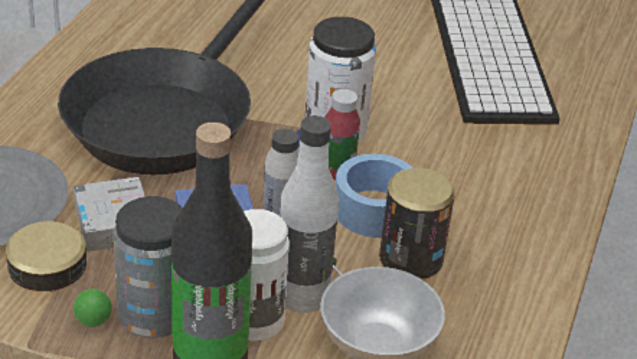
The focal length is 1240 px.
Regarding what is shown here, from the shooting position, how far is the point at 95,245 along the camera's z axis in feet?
4.59

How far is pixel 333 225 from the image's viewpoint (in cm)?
128.9

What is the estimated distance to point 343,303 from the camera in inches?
52.44

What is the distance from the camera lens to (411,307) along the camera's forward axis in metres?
1.34

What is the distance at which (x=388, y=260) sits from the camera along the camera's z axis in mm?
1393

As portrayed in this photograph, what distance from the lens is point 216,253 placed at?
1130 millimetres

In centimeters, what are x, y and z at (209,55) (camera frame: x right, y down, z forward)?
(-14.5, -16.5, 165.2)

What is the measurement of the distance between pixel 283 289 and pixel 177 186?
0.28 meters

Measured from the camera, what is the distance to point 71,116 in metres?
1.56

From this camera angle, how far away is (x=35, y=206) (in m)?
1.45

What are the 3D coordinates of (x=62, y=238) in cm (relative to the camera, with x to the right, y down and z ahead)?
(-28.0, 6.5, 136.5)

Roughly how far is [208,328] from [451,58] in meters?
0.70

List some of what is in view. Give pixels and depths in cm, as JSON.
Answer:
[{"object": "can", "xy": [46, 257], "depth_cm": 134.0}, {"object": "box", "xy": [103, 209], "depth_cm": 141.5}, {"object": "bottle", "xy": [342, 129], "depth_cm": 148.5}]
